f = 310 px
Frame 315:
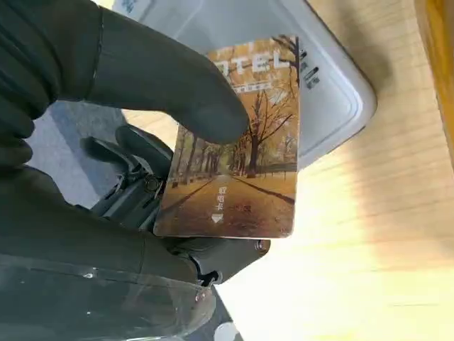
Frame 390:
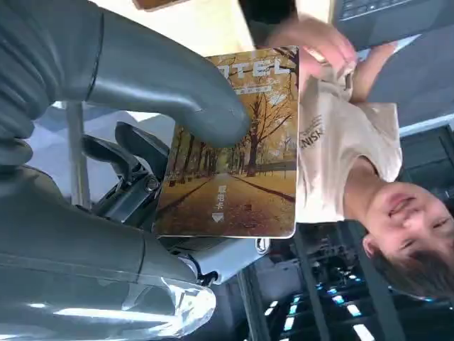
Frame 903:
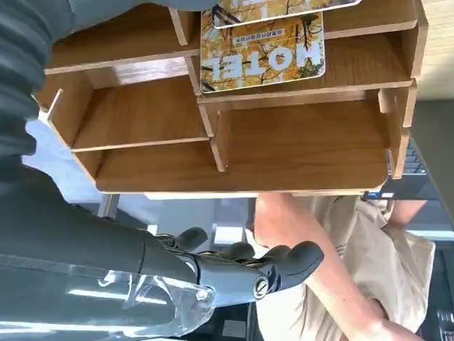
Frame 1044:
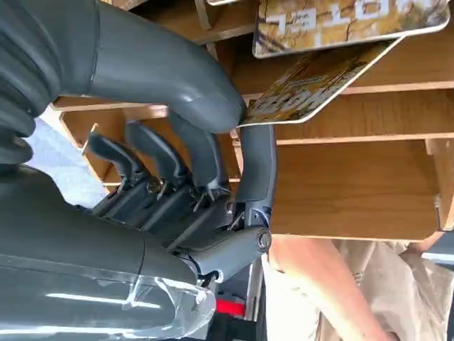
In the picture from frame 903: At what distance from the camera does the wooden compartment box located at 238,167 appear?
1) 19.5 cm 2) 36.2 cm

1

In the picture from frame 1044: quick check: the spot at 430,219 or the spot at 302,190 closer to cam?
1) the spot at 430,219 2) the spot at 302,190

1

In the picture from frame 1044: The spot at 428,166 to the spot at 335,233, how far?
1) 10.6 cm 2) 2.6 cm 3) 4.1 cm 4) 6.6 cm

4

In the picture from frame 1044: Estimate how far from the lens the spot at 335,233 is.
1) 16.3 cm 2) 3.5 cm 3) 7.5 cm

1

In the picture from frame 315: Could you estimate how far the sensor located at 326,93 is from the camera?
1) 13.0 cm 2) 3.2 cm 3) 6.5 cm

1

